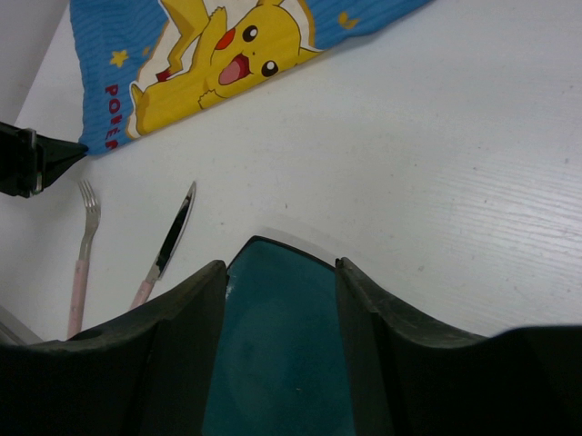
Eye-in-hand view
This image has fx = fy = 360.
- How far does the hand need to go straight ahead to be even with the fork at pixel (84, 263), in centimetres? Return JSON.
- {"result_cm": 15.8}
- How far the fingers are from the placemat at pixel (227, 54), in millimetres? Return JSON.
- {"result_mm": 330}
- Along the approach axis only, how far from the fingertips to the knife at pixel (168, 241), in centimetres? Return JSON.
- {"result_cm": 15.5}
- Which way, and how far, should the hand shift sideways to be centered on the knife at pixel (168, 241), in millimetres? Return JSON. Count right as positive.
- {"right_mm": -130}
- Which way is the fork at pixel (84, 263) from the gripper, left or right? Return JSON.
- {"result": "left"}
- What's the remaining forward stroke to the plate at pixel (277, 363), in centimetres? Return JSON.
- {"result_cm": 1.8}
